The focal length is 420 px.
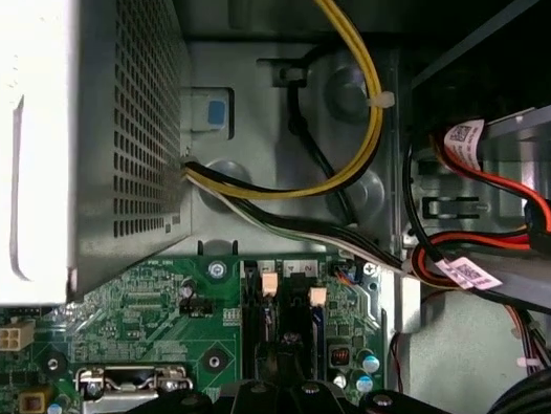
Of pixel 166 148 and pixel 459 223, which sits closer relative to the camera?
pixel 166 148

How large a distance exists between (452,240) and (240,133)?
11.0 cm

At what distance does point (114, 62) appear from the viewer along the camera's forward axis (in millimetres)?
75

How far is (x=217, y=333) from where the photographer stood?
0.198 m

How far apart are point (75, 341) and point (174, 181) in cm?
9.9

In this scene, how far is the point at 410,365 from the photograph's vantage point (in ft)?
0.730

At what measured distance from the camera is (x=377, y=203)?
0.709 feet

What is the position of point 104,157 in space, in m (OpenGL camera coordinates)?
(-0.029, 0.008, -0.069)

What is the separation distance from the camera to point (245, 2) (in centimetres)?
17.0

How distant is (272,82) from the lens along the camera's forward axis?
21.3cm

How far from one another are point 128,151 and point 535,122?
0.387 ft

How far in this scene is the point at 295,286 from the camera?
0.628ft

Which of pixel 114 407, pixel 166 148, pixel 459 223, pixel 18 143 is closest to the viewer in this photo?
pixel 18 143

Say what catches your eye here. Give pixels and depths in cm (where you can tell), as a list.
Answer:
- yellow cable [375, 89]
- perforated grey power box [115, 106]: 7.5 cm

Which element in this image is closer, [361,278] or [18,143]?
[18,143]

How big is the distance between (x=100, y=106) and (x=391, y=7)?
0.148 metres

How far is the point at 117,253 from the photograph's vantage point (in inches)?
3.04

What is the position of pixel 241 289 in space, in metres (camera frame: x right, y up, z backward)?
(-0.016, -0.039, -0.198)
